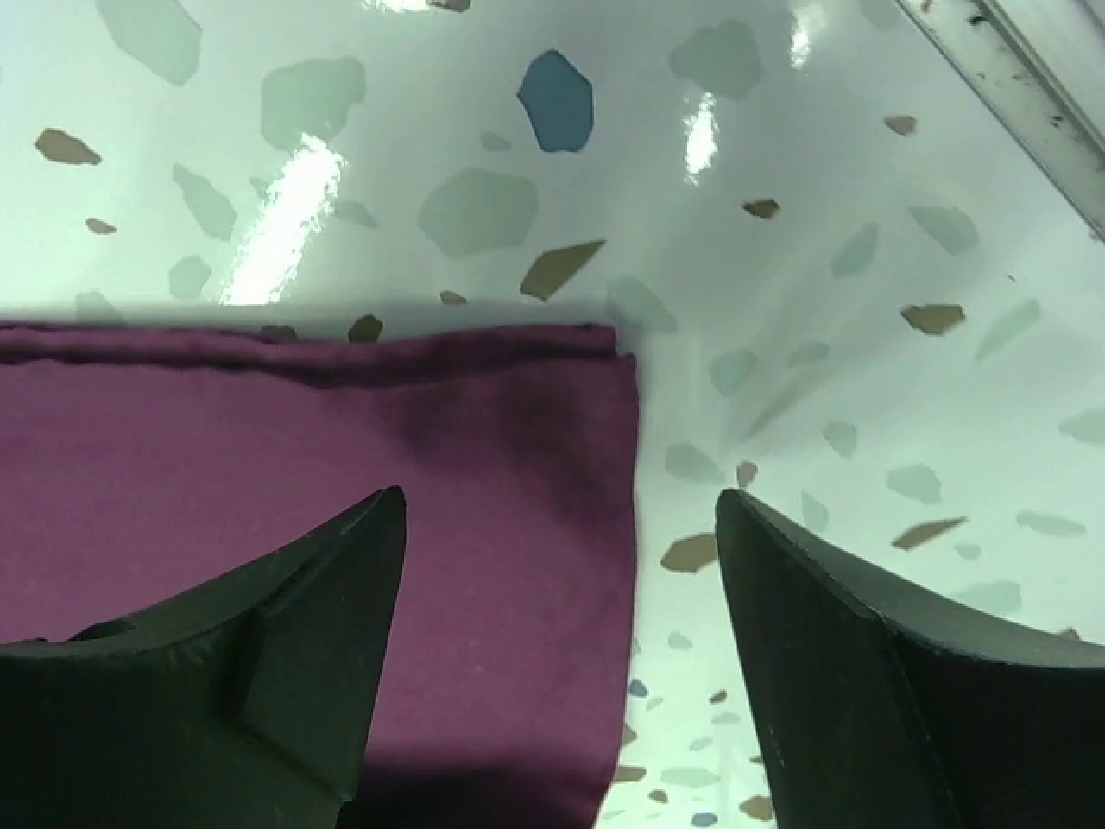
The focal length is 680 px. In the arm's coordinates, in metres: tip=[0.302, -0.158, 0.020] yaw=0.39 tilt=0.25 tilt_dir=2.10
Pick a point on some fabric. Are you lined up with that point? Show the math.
Fabric: pixel (170, 456)
Going straight down, the gripper lands at: (562, 473)
Error right in the image ≈ -0.092 m
Error up in the image ≈ 0.003 m
Image right, in the arm's axes = (cos(yaw), sin(yaw)) = (cos(0.39), sin(0.39)) = (0.925, 0.380)
Image up, in the arm's axes = (-sin(yaw), cos(yaw)) = (-0.380, 0.925)
Move = error right · image right + error up · image up = -0.092 · (0.925, 0.380) + 0.003 · (-0.380, 0.925) = (-0.086, -0.032) m
Target = tip + move = (0.302, -0.158) + (-0.086, -0.032) = (0.216, -0.190) m
Length of the move = √((-0.086)² + (-0.032)²) = 0.092 m
Lined up (within 0.02 m)? 0.092 ≥ 0.02, so no
